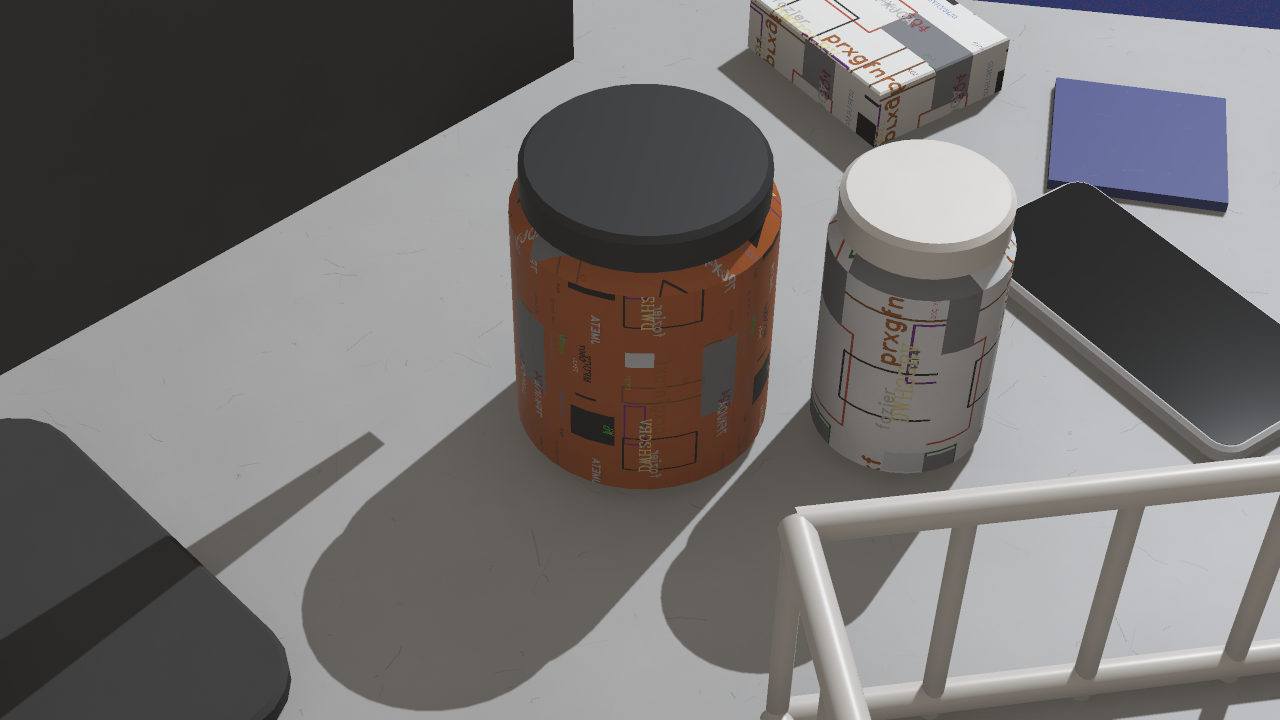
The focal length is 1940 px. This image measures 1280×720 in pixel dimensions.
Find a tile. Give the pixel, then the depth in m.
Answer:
[1140, 143], 0.803 m

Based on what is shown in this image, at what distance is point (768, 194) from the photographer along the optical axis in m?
0.61

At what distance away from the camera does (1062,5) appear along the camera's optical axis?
2.40 m

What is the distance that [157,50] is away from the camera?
531mm

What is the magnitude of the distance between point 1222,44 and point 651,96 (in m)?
0.34

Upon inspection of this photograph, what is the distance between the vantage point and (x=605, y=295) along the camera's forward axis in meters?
0.60

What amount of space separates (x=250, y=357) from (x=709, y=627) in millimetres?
206

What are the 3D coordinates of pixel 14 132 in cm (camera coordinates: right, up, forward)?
(-16.4, 6.0, 51.1)

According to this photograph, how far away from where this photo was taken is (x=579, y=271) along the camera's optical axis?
603 mm

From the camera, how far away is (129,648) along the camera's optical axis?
0.60 metres

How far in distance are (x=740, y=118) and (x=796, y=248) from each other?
0.447ft

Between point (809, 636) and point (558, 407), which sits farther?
point (558, 407)

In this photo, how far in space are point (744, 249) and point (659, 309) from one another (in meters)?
0.03

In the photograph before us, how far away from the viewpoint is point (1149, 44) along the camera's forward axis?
86.2 cm

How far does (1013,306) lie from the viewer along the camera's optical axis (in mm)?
737

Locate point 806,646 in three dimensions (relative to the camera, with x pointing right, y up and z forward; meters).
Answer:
(0.053, -0.091, 0.621)

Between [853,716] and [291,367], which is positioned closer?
[853,716]
